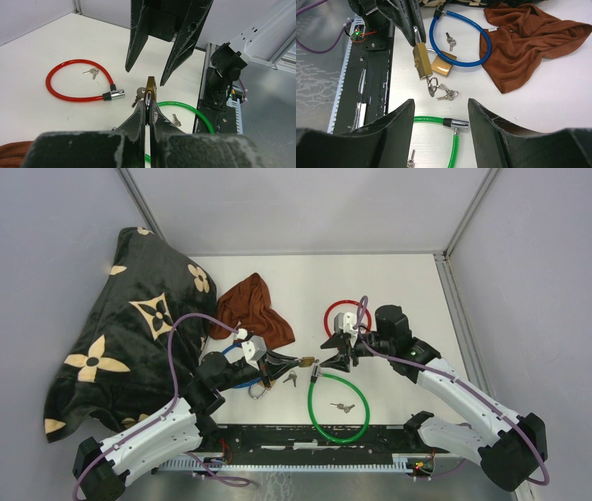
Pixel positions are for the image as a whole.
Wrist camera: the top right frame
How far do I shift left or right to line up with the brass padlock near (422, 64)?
Left by 0.7 in.
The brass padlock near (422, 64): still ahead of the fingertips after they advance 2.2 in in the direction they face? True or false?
False.
